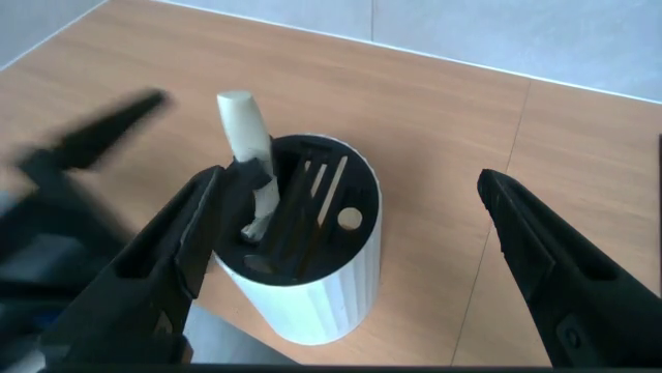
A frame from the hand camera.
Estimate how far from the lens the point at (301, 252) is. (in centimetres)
25 centimetres.
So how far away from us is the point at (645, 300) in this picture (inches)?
3 inches.
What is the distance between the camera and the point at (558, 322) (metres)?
0.08 metres.
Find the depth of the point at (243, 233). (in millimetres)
263 millimetres.
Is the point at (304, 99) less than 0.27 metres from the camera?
No.
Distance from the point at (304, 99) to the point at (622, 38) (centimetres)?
51 centimetres.
